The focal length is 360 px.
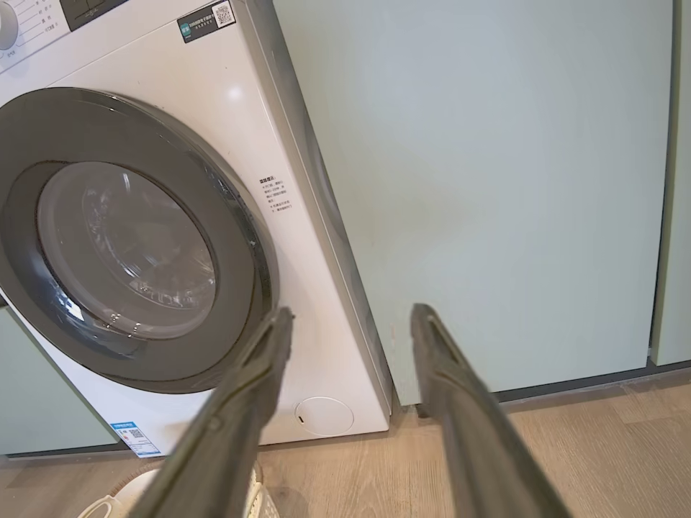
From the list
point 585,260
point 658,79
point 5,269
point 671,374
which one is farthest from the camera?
point 671,374

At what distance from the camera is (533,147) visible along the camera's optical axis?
43.1cm

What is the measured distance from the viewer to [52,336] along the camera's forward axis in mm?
612

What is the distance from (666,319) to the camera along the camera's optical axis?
520mm

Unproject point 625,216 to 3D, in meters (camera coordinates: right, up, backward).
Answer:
(0.376, 0.057, -0.457)

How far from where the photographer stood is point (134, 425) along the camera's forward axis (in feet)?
2.452

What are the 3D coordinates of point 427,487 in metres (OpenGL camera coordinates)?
(0.138, -0.387, -0.580)

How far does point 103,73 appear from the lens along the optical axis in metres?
0.428

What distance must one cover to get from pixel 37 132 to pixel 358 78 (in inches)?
17.52

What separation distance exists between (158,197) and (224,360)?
27.3 centimetres

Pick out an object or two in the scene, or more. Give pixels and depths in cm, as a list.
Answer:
- machine (292, 143): 44.8 cm

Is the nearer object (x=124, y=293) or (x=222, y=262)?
(x=222, y=262)

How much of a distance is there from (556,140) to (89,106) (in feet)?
1.931

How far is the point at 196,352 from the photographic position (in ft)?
1.921

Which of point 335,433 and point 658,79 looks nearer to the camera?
point 658,79

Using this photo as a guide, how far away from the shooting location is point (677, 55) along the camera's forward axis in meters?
0.376

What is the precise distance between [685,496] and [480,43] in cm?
66.5

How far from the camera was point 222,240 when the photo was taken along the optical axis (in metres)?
0.489
